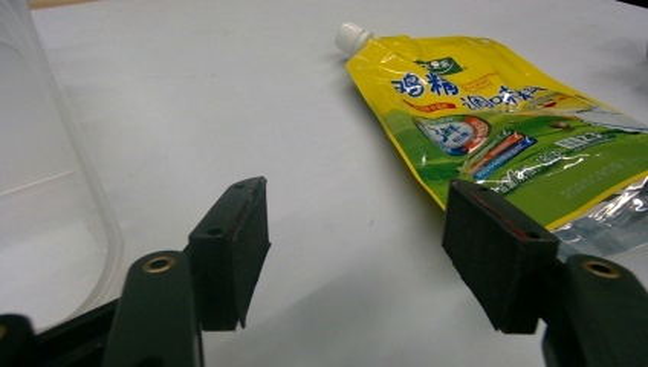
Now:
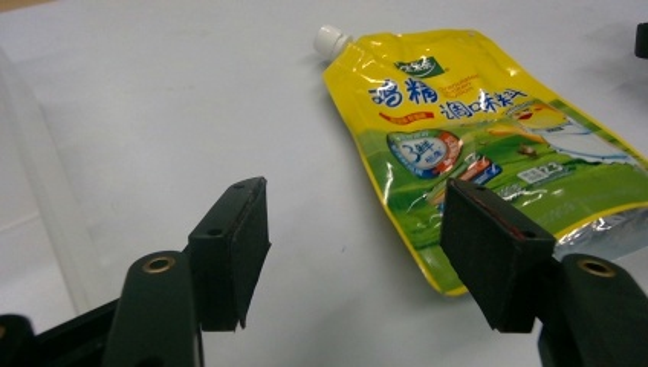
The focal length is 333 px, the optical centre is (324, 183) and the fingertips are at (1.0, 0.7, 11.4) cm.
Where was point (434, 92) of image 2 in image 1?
[455, 86]
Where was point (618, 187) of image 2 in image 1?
out of view
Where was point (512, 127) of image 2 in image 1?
[539, 111]
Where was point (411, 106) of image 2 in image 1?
[432, 97]
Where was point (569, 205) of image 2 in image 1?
[615, 165]
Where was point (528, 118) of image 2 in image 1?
[552, 106]
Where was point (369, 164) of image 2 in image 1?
[397, 140]
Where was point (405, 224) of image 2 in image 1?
[439, 191]
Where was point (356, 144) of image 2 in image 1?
[383, 125]
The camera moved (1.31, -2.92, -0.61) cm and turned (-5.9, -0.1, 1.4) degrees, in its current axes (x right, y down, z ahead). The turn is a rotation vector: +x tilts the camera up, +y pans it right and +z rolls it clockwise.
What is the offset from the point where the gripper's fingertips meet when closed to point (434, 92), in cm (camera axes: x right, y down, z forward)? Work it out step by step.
In image 1: (455, 86)
Lens distortion: small
With the camera's turn undone = (455, 86) rotated by (5.9, 0.1, -1.4) degrees = (458, 44)
Parallax in y = 44 - 92 = -48 px
Pixels from centre = 44 - 183 = -139 px
Depth = (focal length * move down - pixels from centre * move ahead) / parallax = (333 * (-2.92) - (-139) * (-0.61)) / (-48) = (-972.36 - 84.79) / (-48) = -1057.15 / (-48) = 22.0 cm
Right of the camera = (x - centre x) * depth / focal length = (434 - 324) * 22.0 / 333 = 7.3 cm
Down from the camera = (y - centre y) * depth / focal length = (92 - 183) * 22.0 / 333 = -6.0 cm
From the fingertips = (right, down, depth) - fingertips = (7.3, -6.0, 22.0) - (1.0, 0.7, 11.4) = (6.3, -6.7, 10.6) cm
Would the fingertips close on that exact spot? no
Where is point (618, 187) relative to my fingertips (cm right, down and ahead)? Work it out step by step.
In image 1: out of view, so can't triangulate
Depth by eye ~ 12.6 cm
Right of the camera ~ 11.3 cm
Down from the camera ~ 0.1 cm
From the fingertips = (right, down, depth) - fingertips = (11.3, 0.1, 12.6) - (1.0, 0.7, 11.4) = (10.3, -0.6, 1.2) cm
Would the fingertips close on that exact spot? no
